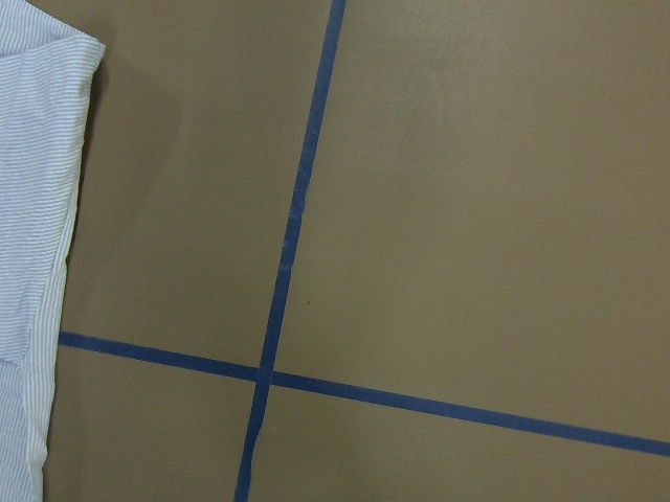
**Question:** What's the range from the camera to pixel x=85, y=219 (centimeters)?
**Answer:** About 34.2 cm

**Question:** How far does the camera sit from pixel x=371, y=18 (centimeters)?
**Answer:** About 34.2 cm

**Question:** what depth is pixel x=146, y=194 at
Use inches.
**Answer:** About 13.5 in

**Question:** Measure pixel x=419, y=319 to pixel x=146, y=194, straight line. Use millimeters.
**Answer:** About 212 mm

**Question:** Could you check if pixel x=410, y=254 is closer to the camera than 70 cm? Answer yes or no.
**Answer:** Yes

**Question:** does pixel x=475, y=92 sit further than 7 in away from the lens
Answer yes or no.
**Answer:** Yes

